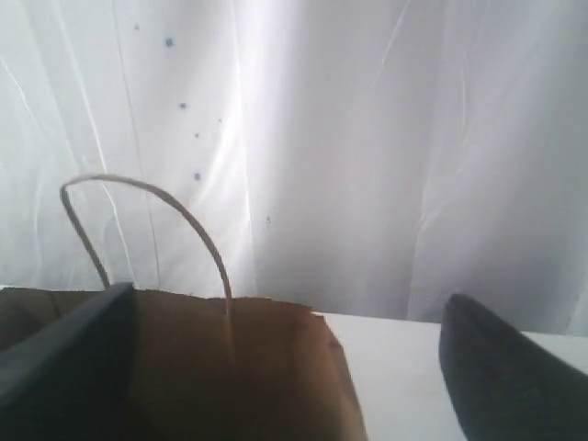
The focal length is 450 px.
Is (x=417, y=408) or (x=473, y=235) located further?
(x=473, y=235)

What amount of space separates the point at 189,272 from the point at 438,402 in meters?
0.434

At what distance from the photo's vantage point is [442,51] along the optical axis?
491 mm

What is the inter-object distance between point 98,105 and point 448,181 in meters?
0.461

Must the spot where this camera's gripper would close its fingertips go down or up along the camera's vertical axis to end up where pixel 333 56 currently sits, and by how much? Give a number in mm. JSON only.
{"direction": "up", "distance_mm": 191}

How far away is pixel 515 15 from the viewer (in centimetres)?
46.8

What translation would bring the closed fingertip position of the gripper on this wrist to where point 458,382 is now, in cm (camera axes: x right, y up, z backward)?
(4.0, -1.1, 1.2)

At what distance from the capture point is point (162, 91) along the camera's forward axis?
1.857 ft

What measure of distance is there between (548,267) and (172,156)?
1.764ft

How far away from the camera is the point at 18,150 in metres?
0.658

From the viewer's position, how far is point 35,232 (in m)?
0.740

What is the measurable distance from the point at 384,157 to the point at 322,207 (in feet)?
0.353

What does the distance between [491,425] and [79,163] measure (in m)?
0.667

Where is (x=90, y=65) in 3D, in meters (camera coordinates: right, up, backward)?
(-0.250, 0.167, -0.565)

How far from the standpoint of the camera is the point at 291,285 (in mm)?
691

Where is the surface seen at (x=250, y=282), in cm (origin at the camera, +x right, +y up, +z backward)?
(-6.6, -12.6, -69.8)

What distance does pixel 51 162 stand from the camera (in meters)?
0.661

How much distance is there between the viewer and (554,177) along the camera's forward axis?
0.555 m

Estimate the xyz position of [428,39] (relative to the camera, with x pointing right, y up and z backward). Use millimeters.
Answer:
(144, 171, -486)

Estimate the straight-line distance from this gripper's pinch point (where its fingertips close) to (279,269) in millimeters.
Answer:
562

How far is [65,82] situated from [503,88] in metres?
0.531

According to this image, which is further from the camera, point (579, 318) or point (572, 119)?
point (579, 318)

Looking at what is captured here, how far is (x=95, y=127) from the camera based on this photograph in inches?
24.32

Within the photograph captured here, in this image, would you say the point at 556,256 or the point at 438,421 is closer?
the point at 438,421

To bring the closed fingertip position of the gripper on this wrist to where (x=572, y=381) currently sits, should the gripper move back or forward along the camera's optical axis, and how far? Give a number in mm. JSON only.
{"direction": "back", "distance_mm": 39}
